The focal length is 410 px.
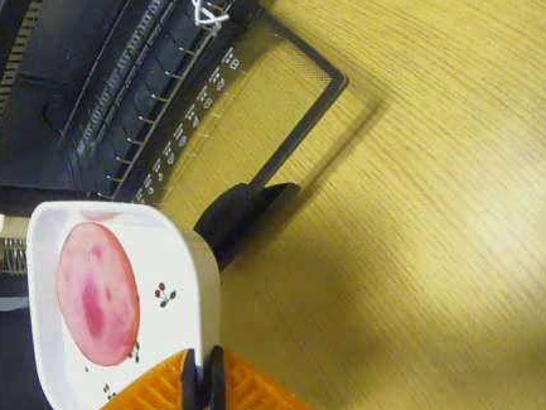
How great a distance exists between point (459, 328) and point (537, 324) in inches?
1.81

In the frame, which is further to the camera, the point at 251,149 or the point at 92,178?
the point at 92,178

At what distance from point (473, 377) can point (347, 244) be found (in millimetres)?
122

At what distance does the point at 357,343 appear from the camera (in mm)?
244

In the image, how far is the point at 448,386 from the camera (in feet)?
0.661

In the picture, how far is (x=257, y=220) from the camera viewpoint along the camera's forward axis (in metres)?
0.275

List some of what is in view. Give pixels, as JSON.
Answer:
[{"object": "toaster oven", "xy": [117, 42]}]

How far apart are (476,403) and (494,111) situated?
18.2 centimetres

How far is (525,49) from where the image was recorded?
0.582 feet

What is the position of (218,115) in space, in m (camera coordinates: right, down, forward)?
(-0.043, -0.085, 0.331)

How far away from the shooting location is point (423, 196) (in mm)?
222

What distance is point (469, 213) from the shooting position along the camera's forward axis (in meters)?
0.204

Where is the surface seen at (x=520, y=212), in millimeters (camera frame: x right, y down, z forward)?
(128, 5, 185)

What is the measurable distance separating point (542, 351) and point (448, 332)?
59 mm

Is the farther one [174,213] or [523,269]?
[174,213]

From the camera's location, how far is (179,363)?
0.128m

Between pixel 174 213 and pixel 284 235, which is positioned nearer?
pixel 284 235

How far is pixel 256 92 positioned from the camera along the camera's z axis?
0.305 m
